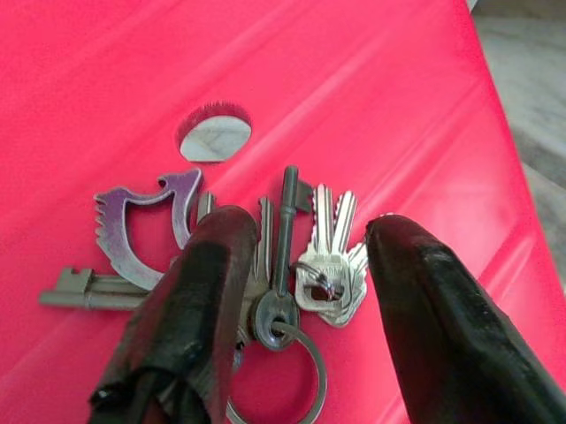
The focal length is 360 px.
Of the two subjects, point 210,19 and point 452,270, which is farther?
point 210,19

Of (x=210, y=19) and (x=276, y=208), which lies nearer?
(x=276, y=208)

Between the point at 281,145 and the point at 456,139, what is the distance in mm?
75

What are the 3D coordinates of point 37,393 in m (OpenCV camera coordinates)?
(-0.070, 0.054, 0.103)

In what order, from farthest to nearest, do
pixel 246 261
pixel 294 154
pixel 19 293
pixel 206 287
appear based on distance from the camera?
pixel 294 154 → pixel 19 293 → pixel 246 261 → pixel 206 287

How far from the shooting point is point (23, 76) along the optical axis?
147mm

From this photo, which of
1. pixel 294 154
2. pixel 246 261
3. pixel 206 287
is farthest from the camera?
pixel 294 154

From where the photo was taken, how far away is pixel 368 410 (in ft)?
0.344

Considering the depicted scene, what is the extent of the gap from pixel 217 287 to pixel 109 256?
2.54 inches

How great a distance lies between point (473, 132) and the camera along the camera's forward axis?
0.152 m

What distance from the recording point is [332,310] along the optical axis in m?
0.111

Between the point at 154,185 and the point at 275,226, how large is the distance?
4.7 cm

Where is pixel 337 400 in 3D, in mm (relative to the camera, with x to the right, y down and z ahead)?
(17, 58, 106)

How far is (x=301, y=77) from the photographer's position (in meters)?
0.157

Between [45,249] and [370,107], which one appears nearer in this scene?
[45,249]

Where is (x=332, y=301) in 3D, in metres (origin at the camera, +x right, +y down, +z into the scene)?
(0.016, 0.030, 0.111)

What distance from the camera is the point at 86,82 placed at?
14.8 centimetres

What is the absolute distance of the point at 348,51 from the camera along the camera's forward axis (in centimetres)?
16.4

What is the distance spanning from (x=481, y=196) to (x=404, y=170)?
0.105ft

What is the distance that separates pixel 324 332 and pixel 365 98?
99 millimetres

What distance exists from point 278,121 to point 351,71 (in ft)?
0.142

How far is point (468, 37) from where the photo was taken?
0.170 meters

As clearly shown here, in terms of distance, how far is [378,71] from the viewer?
16.1 cm
